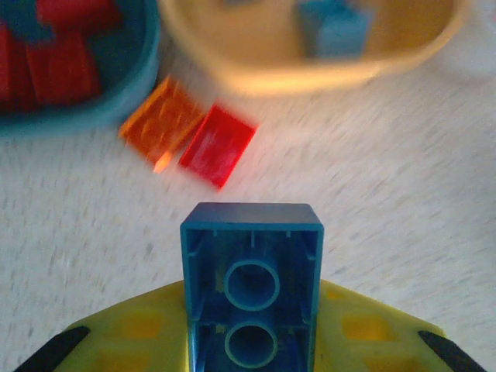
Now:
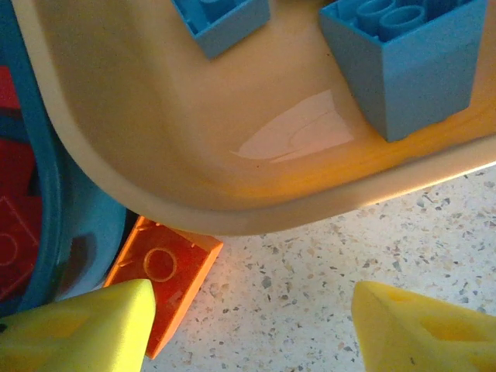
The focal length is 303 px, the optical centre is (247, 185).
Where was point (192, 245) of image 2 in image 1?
[194, 107]
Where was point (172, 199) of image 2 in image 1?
[211, 54]
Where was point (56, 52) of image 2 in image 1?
out of view
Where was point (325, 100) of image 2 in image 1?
[287, 51]
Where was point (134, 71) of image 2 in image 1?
out of view
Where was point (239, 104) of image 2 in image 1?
[236, 38]
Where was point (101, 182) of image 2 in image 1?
[179, 34]
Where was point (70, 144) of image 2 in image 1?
[167, 12]
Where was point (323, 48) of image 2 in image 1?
[293, 21]
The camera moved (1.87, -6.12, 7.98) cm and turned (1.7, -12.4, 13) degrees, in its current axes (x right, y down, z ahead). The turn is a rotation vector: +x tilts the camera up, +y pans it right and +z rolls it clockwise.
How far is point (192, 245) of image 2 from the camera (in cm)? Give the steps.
Same point in image 1: (194, 107)
Lens distortion: small
Corrected for the turn = (194, 107) rotated by (-1.7, 12.4, -13) degrees = (245, 124)
Parallax in y = 124 - 245 = -121 px
Pixels from centre = 124 - 185 = -61 px
Depth = (focal length · move down - pixels from centre · move ahead) / parallax = (303 · (-6.12) - (-61) · 7.98) / (-121) = (-1854.36 - (-486.78)) / (-121) = -1367.58 / (-121) = 11.3 cm
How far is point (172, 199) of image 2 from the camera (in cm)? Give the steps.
Same point in image 1: (211, 54)
Lens distortion: small
Corrected for the turn = (211, 54) rotated by (-1.7, 12.4, -13) degrees = (249, 70)
Parallax in y = 70 - 199 = -129 px
Pixels from centre = 70 - 185 = -115 px
Depth = (focal length · move down - pixels from centre · move ahead) / parallax = (303 · (-6.12) - (-115) · 7.98) / (-129) = (-1854.36 - (-917.7)) / (-129) = -936.66 / (-129) = 7.3 cm
